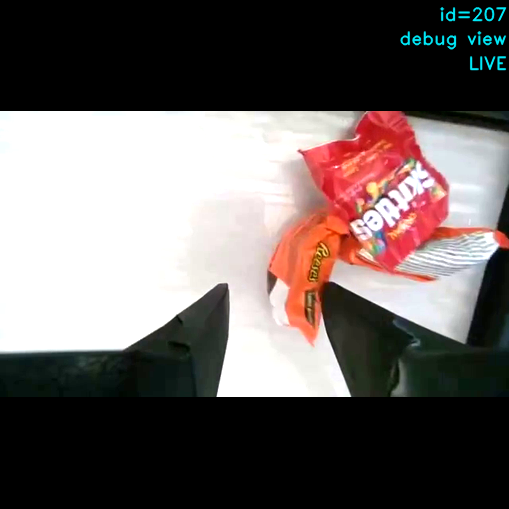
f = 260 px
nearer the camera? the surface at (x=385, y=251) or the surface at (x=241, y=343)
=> The surface at (x=385, y=251) is the nearer one.
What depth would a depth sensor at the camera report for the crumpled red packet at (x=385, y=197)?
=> Roughly 12.5 cm from the viewpoint.
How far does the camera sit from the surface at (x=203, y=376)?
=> It's about 6.9 cm away.
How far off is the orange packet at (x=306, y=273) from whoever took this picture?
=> I'd estimate 11.3 cm.
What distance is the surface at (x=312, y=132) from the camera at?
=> Close to 14.2 cm.
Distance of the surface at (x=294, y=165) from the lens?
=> Somewhere near 14.4 cm.
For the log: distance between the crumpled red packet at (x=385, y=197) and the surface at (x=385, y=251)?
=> Estimated: 2.6 cm.
